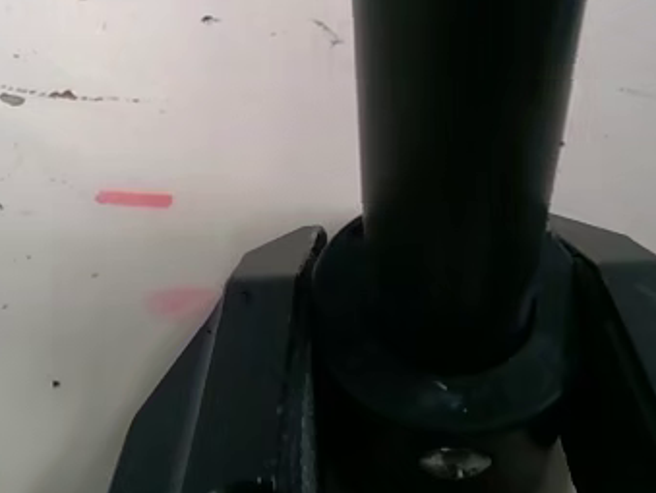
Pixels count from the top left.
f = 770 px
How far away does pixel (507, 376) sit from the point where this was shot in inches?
2.8 in
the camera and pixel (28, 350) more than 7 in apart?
no
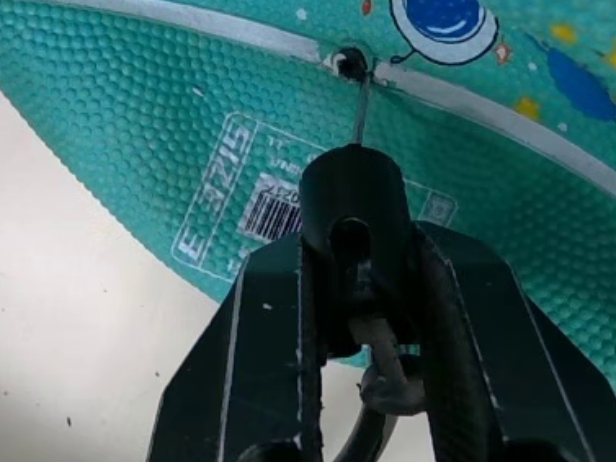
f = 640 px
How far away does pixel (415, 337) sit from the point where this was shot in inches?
3.7 in
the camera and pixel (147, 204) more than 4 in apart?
yes
